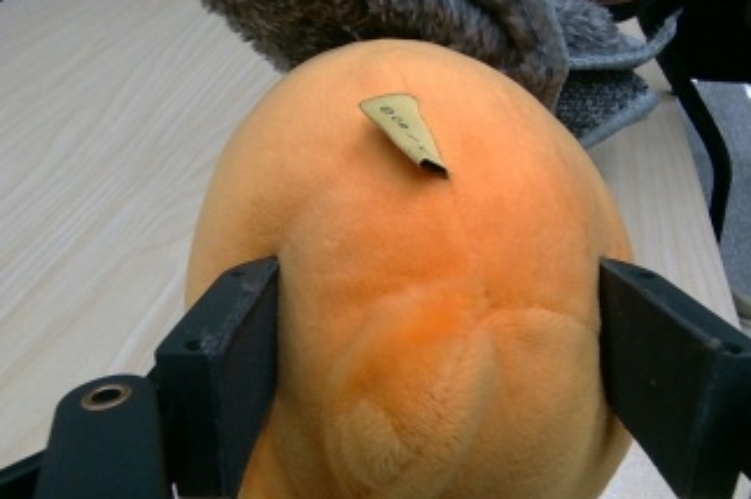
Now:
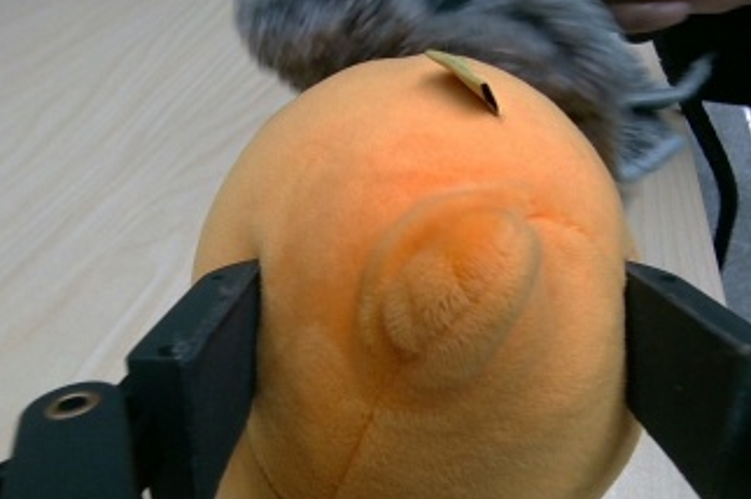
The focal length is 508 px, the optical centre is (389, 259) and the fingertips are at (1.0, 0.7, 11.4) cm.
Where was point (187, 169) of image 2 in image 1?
[200, 171]
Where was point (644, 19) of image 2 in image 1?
out of view
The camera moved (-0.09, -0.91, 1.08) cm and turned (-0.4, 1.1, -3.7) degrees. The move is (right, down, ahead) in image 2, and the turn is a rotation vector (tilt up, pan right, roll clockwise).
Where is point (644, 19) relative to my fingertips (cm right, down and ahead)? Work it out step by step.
Same point in image 1: out of view, so can't triangulate
Estimated depth ≈ 20.5 cm
Right of the camera ≈ 10.4 cm
Down from the camera ≈ -9.8 cm
From the fingertips = (right, down, depth) - fingertips = (10.4, -9.8, 20.5) - (1.0, 0.7, 11.4) = (9.4, -10.5, 9.1) cm
Would the fingertips close on that exact spot? no
